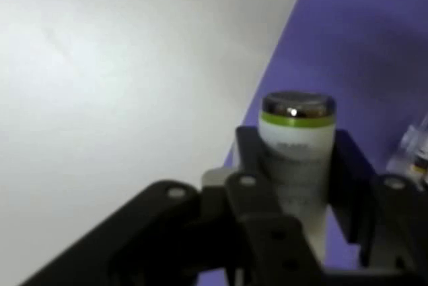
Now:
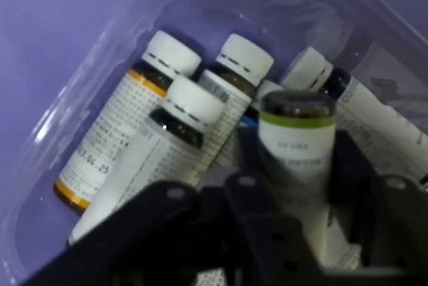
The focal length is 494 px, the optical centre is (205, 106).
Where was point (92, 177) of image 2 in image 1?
hidden
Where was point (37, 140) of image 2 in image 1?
hidden
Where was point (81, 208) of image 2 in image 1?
hidden
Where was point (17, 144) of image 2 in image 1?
hidden
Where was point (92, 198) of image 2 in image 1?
hidden
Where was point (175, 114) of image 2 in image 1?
out of view
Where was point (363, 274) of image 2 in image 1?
on the gripper
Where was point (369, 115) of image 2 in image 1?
out of view
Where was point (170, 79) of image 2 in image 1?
out of view
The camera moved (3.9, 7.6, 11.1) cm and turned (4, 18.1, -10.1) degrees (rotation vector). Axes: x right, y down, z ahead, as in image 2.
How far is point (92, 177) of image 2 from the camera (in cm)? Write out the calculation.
In image 1: hidden, so can't triangulate
Depth ≈ 19.1 cm
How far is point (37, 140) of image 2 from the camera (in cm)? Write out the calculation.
In image 1: hidden, so can't triangulate
Depth ≈ 20.9 cm
